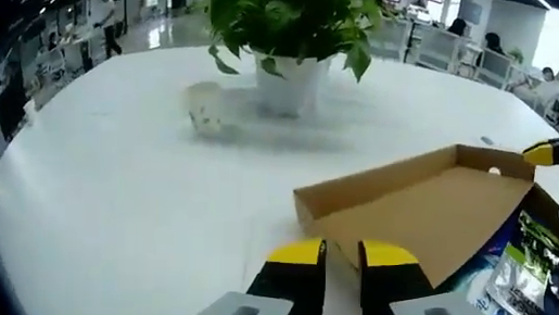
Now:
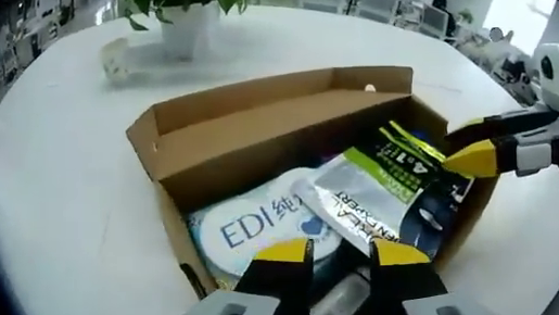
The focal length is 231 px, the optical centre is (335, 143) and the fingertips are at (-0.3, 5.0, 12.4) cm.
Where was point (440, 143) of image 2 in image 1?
[556, 227]
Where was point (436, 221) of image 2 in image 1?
out of view
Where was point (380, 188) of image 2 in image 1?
[526, 272]
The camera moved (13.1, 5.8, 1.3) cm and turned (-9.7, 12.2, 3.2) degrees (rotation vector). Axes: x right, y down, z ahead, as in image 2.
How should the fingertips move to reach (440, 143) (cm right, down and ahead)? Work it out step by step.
Match in image 1: (556, 227)
Lens distortion: too large to triangulate
Estimated depth ≈ 26.4 cm
Right of the camera ≈ 12.9 cm
Down from the camera ≈ 0.0 cm
Offset = (right, down, depth) - fingertips = (12.9, 0.0, 26.4) - (-0.3, 5.0, 12.4) = (13.2, -5.0, 14.0) cm
If I closed now, would that point be between the fingertips? no
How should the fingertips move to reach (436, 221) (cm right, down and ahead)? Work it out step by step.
Match in image 1: out of view, so can't triangulate
Estimated depth ≈ 16.6 cm
Right of the camera ≈ 8.2 cm
Down from the camera ≈ 6.2 cm
Offset = (right, down, depth) - fingertips = (8.2, 6.2, 16.6) - (-0.3, 5.0, 12.4) = (8.5, 1.2, 4.2) cm
If I closed now, would that point be between the fingertips? no
